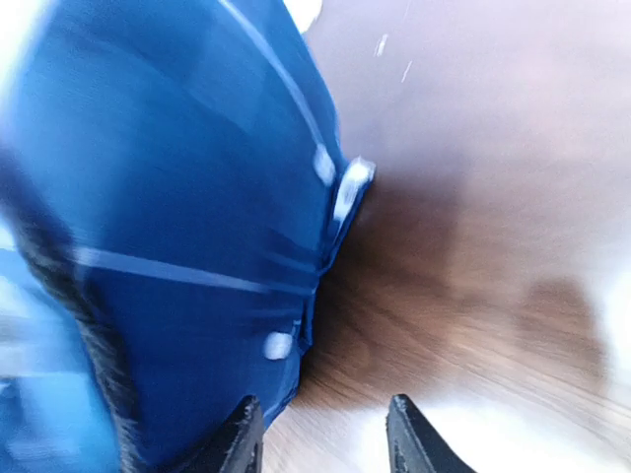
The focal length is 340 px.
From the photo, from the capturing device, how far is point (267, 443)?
269 mm

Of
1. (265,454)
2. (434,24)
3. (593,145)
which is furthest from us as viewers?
(265,454)

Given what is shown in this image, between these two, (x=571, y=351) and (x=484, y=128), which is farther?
(x=484, y=128)

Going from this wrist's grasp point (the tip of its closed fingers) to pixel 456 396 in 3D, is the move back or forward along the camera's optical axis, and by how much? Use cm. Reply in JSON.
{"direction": "forward", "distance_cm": 7.2}

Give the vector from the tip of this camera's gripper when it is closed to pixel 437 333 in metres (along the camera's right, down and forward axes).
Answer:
(0.068, 0.004, 0.093)

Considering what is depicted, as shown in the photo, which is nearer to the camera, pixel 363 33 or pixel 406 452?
pixel 406 452

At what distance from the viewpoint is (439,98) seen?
22.3 cm

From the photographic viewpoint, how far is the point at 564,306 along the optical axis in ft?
0.440

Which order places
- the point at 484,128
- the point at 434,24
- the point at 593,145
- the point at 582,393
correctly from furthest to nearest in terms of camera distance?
the point at 434,24, the point at 484,128, the point at 593,145, the point at 582,393

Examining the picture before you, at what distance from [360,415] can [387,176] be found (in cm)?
17.4

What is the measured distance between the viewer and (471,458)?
0.144 metres

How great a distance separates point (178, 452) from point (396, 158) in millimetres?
227

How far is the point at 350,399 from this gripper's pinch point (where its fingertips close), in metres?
0.141

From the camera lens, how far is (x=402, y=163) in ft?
0.778

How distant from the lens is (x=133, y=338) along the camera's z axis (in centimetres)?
6.4

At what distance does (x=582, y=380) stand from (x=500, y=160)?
0.133 m

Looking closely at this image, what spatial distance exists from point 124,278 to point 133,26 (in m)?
0.060

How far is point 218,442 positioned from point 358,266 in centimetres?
18.9

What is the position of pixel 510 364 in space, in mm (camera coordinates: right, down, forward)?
(100, 68, 147)

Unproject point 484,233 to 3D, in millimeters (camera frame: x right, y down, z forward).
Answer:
(95, -1, 178)

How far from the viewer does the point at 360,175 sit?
0.244 m

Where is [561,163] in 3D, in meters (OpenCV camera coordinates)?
(0.134, -0.040, 0.149)

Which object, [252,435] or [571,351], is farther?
[571,351]

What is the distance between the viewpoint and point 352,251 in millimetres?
252

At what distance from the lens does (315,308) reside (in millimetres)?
267

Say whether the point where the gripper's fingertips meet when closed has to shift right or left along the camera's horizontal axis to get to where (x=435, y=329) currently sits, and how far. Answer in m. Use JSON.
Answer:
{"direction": "right", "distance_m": 0.067}

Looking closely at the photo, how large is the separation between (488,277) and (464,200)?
1.99 inches
